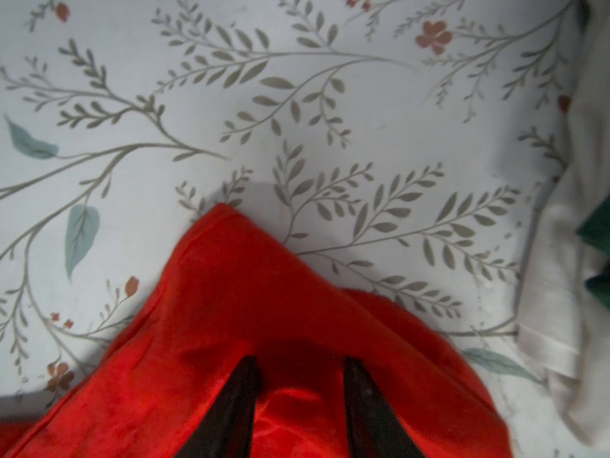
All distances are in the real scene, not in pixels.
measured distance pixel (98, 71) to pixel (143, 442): 14.8 cm
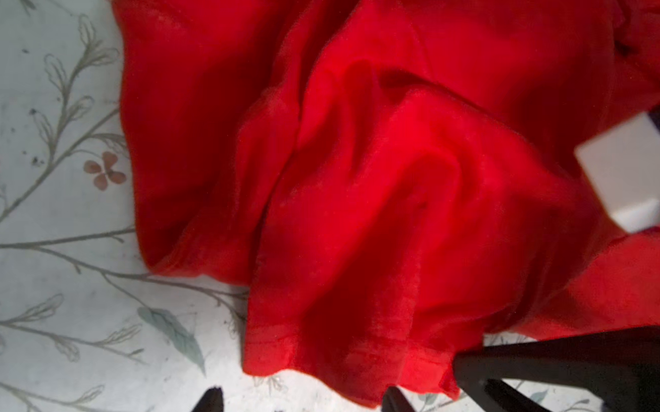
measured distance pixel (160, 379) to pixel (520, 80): 19.1 cm
